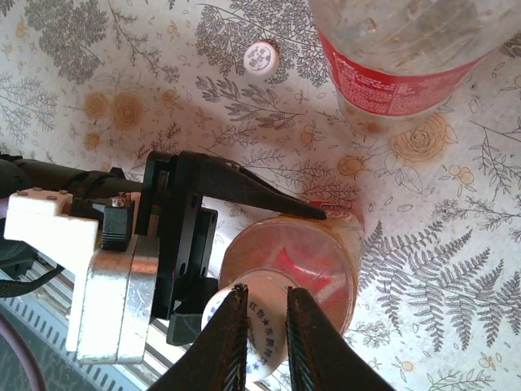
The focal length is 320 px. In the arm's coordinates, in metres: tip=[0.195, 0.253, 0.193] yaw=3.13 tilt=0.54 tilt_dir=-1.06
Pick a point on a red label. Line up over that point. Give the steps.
Red label: pixel (378, 93)
Going straight down, the gripper lands at: (270, 302)
Offset right in the picture: about 0.034 m
Offset up in the picture: about 0.072 m
Picture right, in the arm's axes = (cos(yaw), sin(yaw)) = (cos(3.13), sin(3.13)) = (-1.000, 0.012)
Picture up, in the arm's axes = (-sin(yaw), cos(yaw)) = (-0.012, -1.000)
Move = offset right * picture right + offset up * picture up = 0.034 * (-1.000, 0.012) + 0.072 * (-0.012, -1.000) = (-0.035, -0.072) m
Target = tip + move = (0.195, 0.253) + (-0.035, -0.072) = (0.160, 0.181) m
Distance to move = sqrt((-0.035)^2 + (-0.072)^2) = 0.080 m
Lined up already (within 0.02 m)? 0.080 >= 0.02, so no
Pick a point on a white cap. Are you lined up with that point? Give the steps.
White cap: pixel (261, 56)
Going straight down, the gripper lands at: (270, 302)
Offset right in the picture: about -0.052 m
Offset up in the picture: about 0.151 m
Picture right, in the arm's axes = (cos(yaw), sin(yaw)) = (cos(3.13), sin(3.13)) = (-1.000, 0.012)
Picture up, in the arm's axes = (-sin(yaw), cos(yaw)) = (-0.012, -1.000)
Move = offset right * picture right + offset up * picture up = -0.052 * (-1.000, 0.012) + 0.151 * (-0.012, -1.000) = (0.050, -0.152) m
Target = tip + move = (0.195, 0.253) + (0.050, -0.152) = (0.245, 0.101) m
Distance to move = sqrt(0.050^2 + (-0.152)^2) = 0.160 m
Lined up (within 0.02 m)? 0.160 >= 0.02, so no
